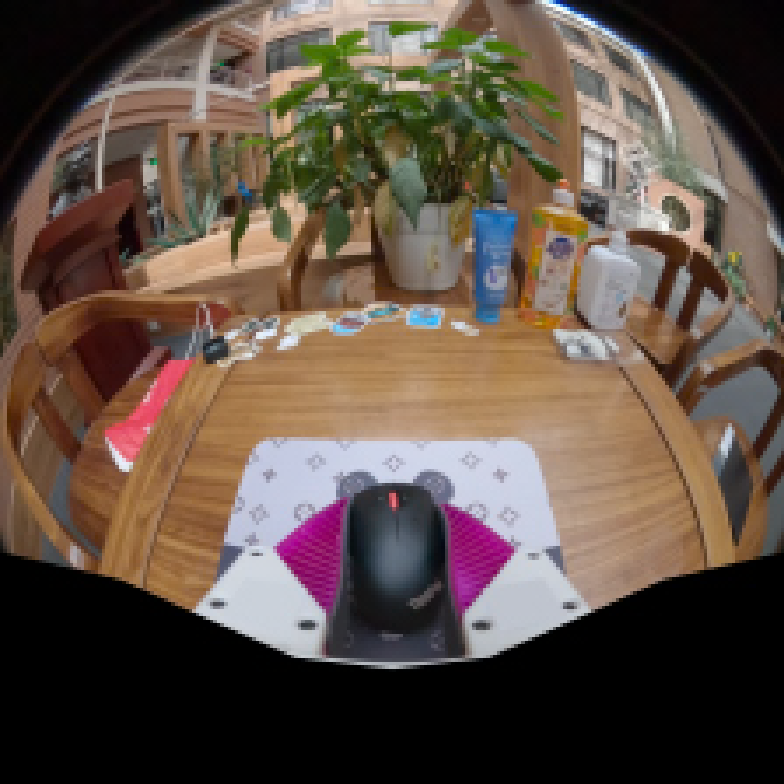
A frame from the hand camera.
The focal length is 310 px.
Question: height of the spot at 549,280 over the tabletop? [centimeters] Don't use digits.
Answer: eight centimetres

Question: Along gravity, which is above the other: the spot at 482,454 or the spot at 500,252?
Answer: the spot at 500,252

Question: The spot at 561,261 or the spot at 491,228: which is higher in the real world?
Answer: the spot at 491,228

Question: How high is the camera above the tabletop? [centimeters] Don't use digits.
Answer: twenty-one centimetres

